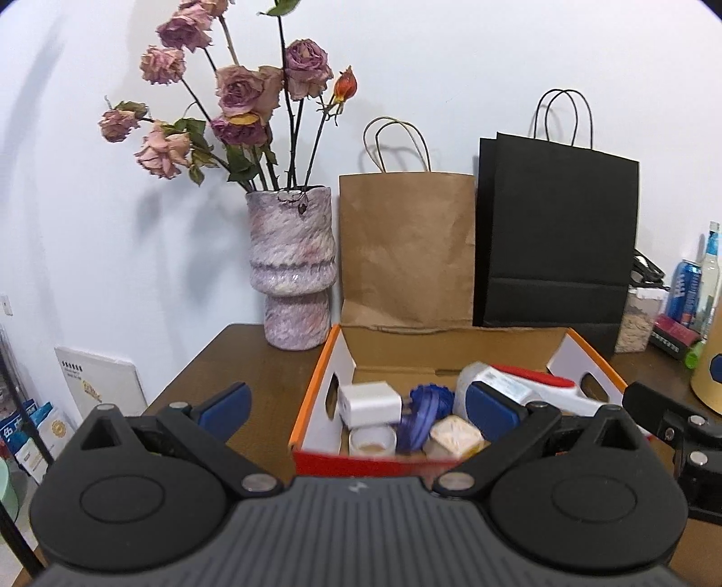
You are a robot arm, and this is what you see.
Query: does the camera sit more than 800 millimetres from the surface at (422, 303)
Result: No.
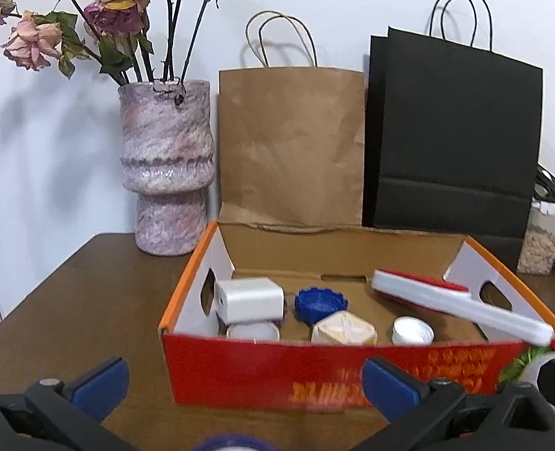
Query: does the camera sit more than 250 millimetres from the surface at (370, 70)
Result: Yes.
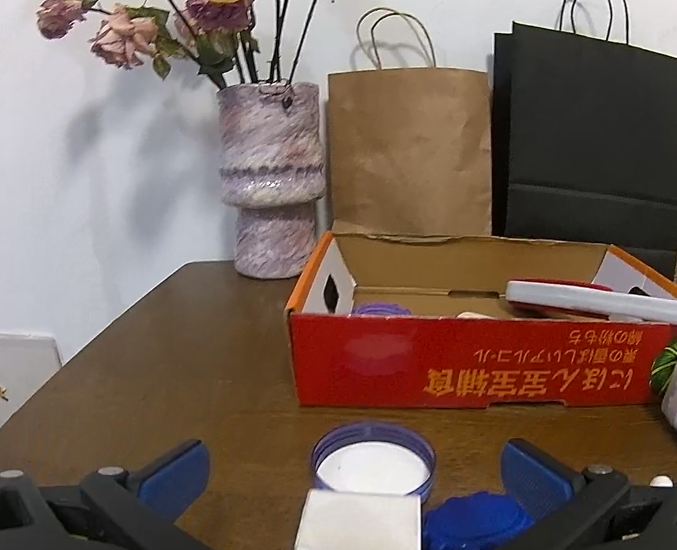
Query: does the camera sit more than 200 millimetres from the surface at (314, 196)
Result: Yes.
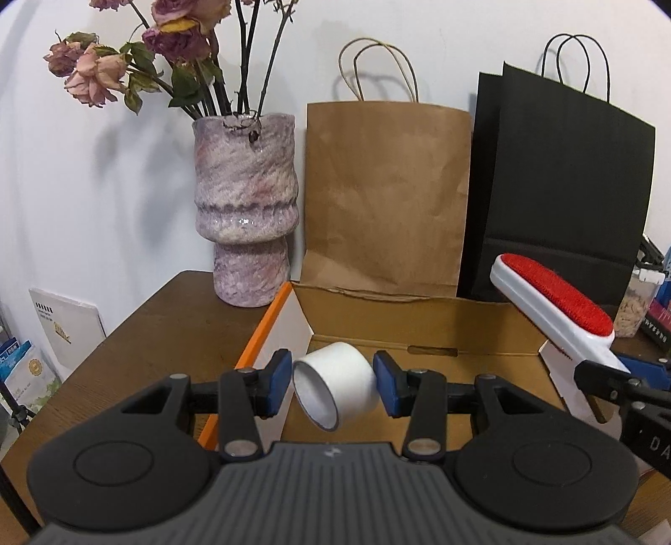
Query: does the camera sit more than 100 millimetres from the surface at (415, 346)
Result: Yes.
